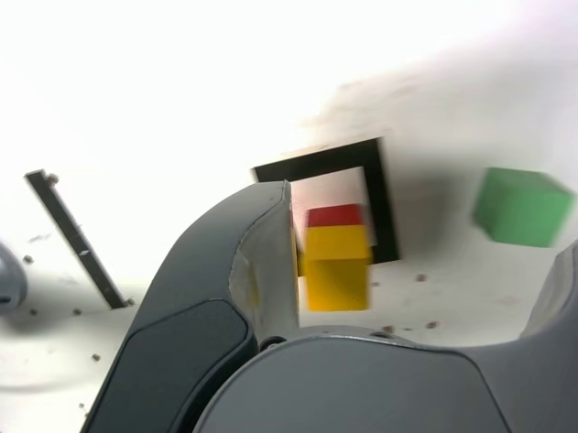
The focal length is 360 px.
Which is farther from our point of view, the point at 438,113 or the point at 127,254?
the point at 127,254

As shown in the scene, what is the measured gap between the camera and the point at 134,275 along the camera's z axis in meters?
0.334

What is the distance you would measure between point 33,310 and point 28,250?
3.17 inches

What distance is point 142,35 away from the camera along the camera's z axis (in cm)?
23.7

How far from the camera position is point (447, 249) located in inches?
11.36

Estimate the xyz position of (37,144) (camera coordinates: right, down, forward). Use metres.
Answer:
(-0.201, -0.058, 0.282)

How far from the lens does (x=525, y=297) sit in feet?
0.992

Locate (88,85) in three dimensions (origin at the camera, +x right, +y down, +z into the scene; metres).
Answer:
(-0.145, -0.095, 0.256)

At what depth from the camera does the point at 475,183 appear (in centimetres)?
26.1

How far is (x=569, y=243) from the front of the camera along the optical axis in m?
0.275

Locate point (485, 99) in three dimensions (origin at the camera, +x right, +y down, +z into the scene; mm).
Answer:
(129, -77, 234)

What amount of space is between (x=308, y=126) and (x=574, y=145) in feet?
0.595

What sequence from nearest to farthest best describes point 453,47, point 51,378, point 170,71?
1. point 453,47
2. point 170,71
3. point 51,378

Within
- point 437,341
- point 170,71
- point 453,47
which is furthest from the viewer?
point 437,341

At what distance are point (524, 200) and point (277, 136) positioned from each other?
16.7cm

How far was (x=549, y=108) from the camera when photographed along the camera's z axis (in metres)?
0.233

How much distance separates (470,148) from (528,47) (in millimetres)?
67

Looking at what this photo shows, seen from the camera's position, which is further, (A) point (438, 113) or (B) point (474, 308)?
(B) point (474, 308)

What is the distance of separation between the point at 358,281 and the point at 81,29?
24.7cm

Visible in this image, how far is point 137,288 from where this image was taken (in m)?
0.341

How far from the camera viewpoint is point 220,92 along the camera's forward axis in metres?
0.249

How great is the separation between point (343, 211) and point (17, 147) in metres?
0.265

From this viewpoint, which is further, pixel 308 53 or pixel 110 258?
pixel 110 258
